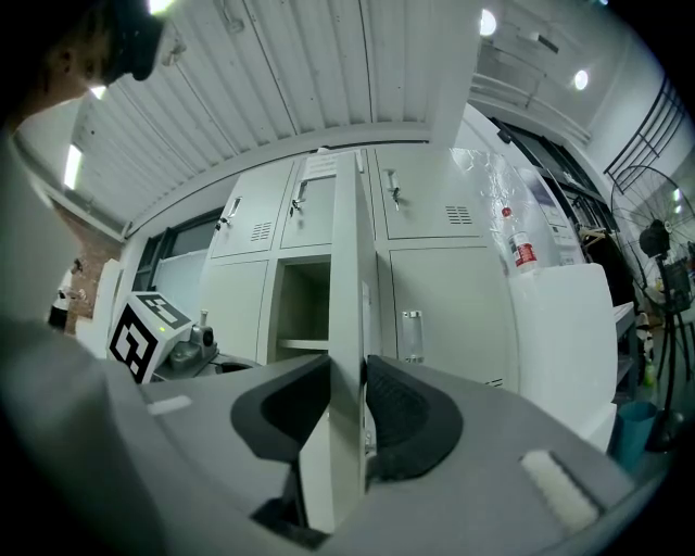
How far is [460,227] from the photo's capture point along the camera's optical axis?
377 millimetres

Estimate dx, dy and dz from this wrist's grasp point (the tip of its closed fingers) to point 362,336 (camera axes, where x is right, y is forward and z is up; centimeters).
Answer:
(1.5, 0.4, 1.2)

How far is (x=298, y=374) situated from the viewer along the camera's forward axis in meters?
0.08

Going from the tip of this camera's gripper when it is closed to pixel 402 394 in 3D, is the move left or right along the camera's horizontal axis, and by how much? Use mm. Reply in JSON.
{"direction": "right", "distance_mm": 34}

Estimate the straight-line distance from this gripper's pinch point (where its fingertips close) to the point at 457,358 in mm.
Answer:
310

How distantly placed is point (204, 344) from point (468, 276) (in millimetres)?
480

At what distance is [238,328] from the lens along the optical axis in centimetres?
36.9

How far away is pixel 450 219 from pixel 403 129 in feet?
4.49

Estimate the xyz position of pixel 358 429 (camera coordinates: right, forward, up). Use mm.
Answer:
(6, 93, -110)

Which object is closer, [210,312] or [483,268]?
[483,268]

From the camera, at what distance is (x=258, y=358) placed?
1.104ft

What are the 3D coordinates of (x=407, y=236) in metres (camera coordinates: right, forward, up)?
(0.141, 0.388, 0.101)

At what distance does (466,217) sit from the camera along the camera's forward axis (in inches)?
15.12

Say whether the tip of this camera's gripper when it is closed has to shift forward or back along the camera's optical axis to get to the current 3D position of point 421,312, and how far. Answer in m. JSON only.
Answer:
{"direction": "forward", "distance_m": 0.219}

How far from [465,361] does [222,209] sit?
2580 mm

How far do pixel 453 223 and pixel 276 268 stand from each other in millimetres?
483

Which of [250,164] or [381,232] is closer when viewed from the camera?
[381,232]

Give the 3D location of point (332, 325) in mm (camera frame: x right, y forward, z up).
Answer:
(-12, 111, -33)

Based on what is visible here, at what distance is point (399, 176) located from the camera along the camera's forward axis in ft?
1.51

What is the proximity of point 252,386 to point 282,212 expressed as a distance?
0.51m

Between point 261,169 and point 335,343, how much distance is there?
799mm

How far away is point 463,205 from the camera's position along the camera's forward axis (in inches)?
15.67

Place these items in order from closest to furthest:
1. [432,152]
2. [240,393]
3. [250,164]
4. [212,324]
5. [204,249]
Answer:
[240,393] → [212,324] → [432,152] → [250,164] → [204,249]

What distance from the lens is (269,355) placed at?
13.59 inches

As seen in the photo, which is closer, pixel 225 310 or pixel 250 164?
pixel 225 310

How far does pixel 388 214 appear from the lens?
416 millimetres

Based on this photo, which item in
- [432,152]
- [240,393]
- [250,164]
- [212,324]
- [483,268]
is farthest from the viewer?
[250,164]
